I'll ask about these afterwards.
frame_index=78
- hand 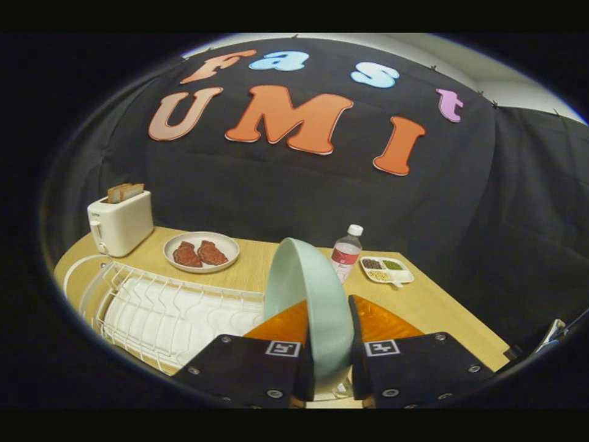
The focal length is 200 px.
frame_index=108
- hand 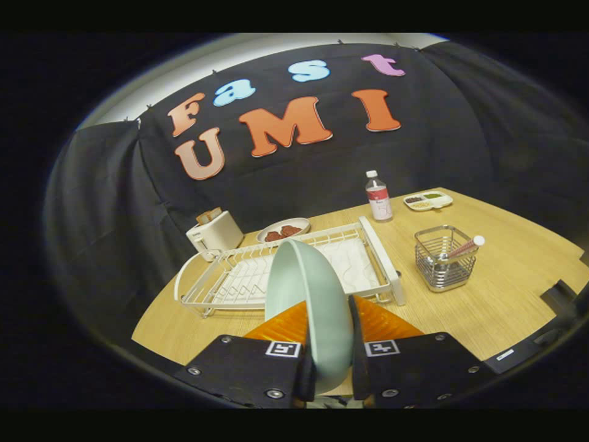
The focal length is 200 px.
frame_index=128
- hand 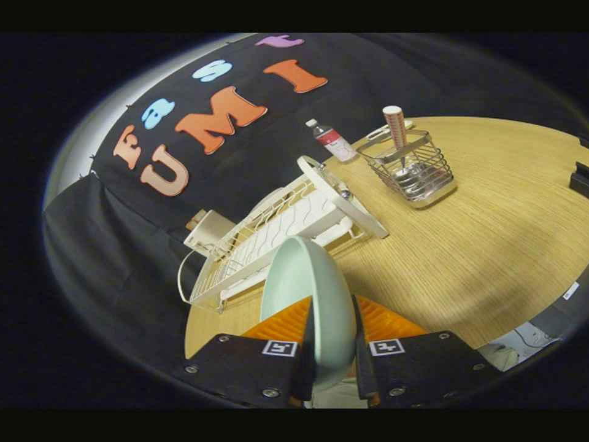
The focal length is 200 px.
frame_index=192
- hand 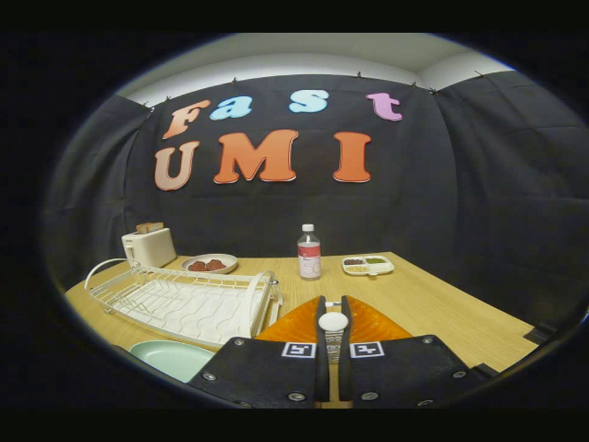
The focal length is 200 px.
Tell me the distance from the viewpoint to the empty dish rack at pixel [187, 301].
38.2 cm
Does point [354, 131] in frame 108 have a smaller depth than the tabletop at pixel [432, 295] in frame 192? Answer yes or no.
no
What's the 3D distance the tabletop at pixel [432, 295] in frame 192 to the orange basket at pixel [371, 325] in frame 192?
40.6 cm
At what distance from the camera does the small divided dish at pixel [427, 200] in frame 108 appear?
56.0 cm
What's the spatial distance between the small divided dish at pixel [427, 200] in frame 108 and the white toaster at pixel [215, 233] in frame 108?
73.5 cm
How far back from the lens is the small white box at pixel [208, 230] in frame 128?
67.2 cm
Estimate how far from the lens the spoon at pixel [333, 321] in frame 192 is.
9.2 cm
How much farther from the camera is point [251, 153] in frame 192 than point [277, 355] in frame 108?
70.4 cm
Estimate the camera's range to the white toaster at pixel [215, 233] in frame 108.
65.9 cm
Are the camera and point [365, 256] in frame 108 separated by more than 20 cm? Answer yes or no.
yes
